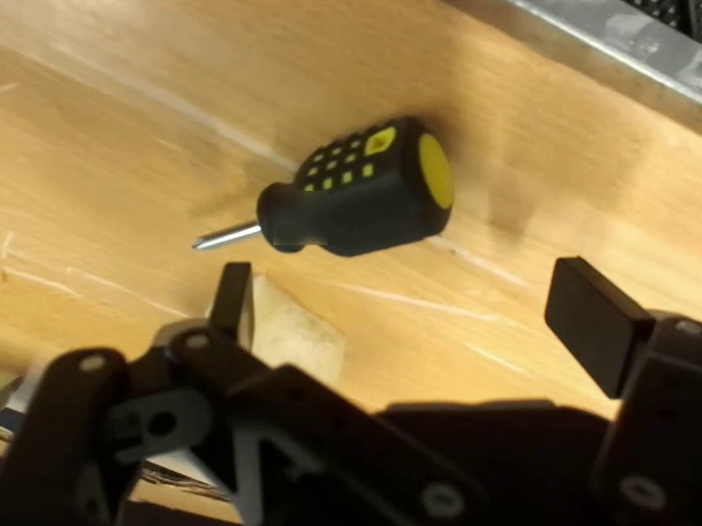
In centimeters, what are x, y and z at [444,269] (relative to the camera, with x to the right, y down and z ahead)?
(3.8, 0.3, 22.1)

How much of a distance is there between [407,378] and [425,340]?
40mm

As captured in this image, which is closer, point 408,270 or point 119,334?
point 408,270

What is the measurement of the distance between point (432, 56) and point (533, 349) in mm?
152

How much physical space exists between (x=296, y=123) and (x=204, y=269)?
0.331ft

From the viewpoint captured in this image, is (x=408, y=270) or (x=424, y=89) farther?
(x=408, y=270)

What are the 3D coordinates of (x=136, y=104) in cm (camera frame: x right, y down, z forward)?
(-7.4, -5.4, 18.2)

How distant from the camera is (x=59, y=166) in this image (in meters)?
0.211

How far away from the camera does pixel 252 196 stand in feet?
0.682

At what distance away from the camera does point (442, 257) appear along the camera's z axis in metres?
0.215

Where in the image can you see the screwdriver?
[360, 197]

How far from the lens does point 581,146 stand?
167 millimetres

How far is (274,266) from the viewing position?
24.0 cm

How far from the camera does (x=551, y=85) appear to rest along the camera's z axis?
153 mm

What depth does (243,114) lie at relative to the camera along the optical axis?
17.8 cm

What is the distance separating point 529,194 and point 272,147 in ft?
0.291

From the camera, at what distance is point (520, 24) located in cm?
14.8

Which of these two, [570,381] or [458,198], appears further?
[570,381]
